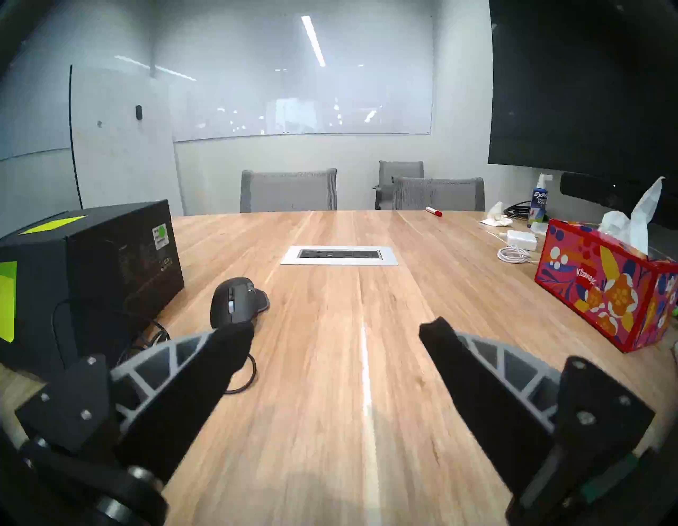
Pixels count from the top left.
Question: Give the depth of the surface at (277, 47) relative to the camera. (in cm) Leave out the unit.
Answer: 231.1

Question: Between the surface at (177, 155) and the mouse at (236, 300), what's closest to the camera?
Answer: mouse at (236, 300)

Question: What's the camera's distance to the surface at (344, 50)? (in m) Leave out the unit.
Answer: 2.301

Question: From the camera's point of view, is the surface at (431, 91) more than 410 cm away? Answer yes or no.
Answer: no

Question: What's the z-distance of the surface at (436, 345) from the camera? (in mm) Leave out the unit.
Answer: 93

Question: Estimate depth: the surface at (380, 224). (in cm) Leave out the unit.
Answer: 85.5

